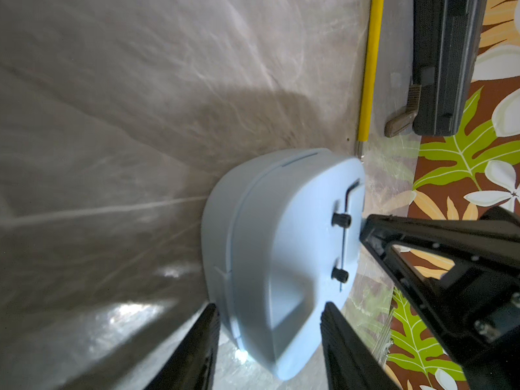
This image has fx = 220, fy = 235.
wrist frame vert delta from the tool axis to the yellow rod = up 113 mm
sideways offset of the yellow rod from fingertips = right 86 mm
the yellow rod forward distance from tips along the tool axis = 155 mm
